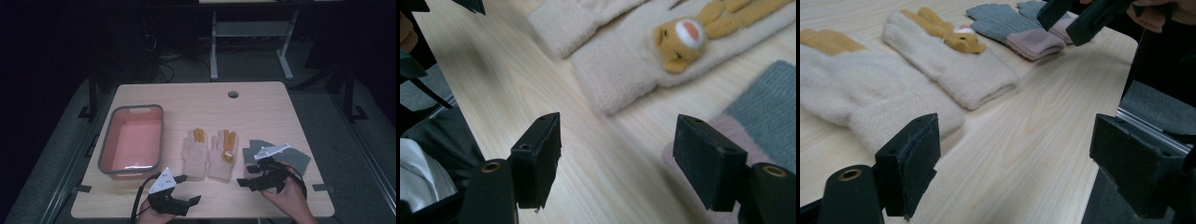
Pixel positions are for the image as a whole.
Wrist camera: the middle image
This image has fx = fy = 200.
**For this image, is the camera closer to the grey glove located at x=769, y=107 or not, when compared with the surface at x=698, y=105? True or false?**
True.

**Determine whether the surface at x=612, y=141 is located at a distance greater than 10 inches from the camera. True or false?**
False.

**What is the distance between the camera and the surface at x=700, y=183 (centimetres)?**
Around 7.8 centimetres.

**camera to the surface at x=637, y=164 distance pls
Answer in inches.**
Around 6.0 inches.

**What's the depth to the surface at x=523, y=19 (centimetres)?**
Around 25.8 centimetres.

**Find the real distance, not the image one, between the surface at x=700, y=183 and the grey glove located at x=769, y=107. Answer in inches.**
Around 3.8 inches.

